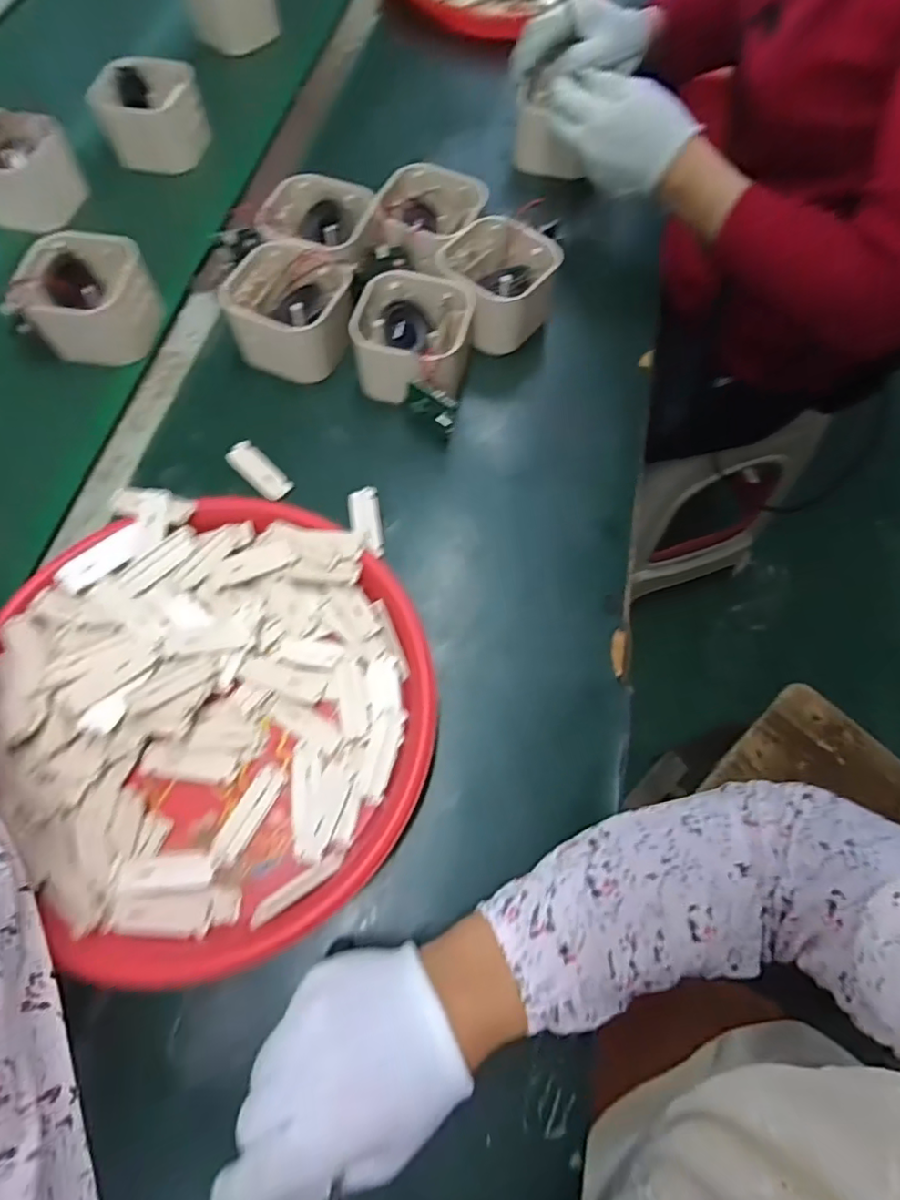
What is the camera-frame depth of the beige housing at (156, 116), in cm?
59.0
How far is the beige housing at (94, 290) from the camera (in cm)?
49.7
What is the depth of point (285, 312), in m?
0.46
